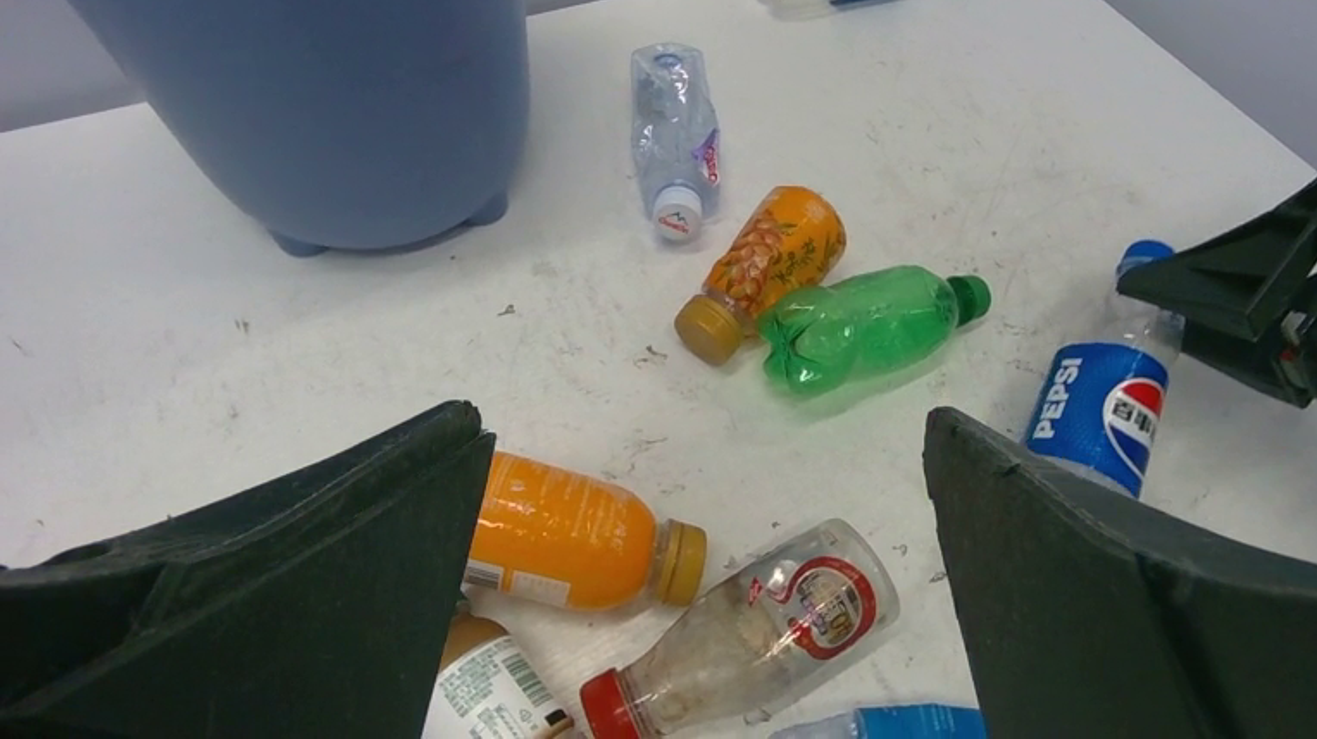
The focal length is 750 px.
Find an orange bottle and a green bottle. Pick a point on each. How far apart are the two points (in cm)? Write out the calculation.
Orange bottle: at (576, 548), depth ≈ 33.7 cm
Green bottle: at (850, 329), depth ≈ 40.8 cm
Offset in the image plane ≈ 16.8 cm
Depth offset = 40.8 - 33.7 = 7.1 cm
Total distance = √(offset in the image plane² + depth offset²) = √(16.8² + 7.1²) = 18.2 cm
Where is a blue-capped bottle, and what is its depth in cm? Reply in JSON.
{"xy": [1104, 393], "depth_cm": 37.8}
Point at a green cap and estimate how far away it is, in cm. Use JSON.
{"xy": [971, 291], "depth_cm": 47.4}
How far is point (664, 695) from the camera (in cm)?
32.4
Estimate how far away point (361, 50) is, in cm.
33.9
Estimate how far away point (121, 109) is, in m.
0.526
